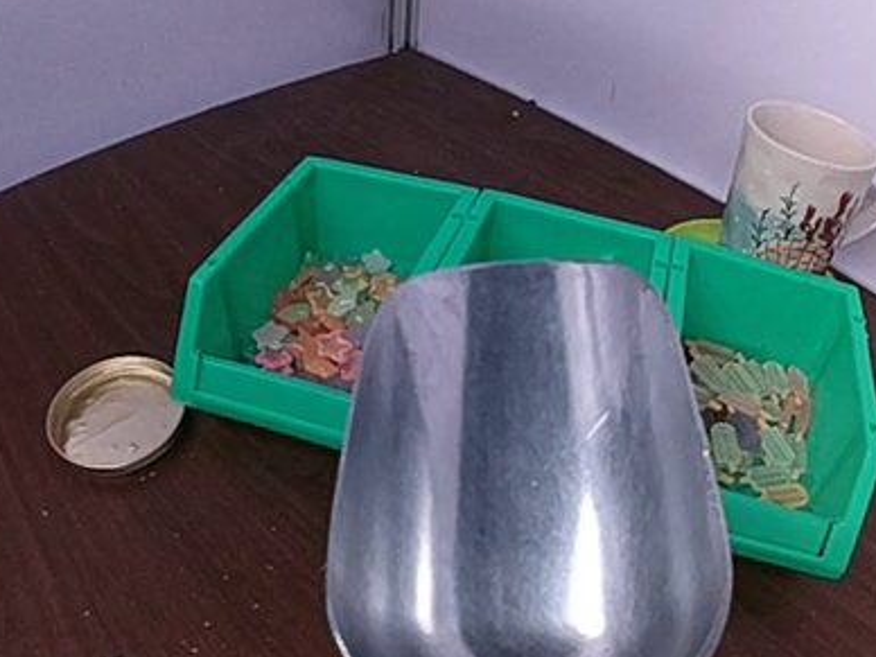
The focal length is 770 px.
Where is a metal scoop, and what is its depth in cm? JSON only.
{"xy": [531, 579], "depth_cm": 12.0}
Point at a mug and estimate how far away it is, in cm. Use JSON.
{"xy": [807, 170], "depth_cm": 42.2}
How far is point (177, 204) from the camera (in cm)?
56.2
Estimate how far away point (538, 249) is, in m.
0.468
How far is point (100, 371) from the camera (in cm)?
41.3
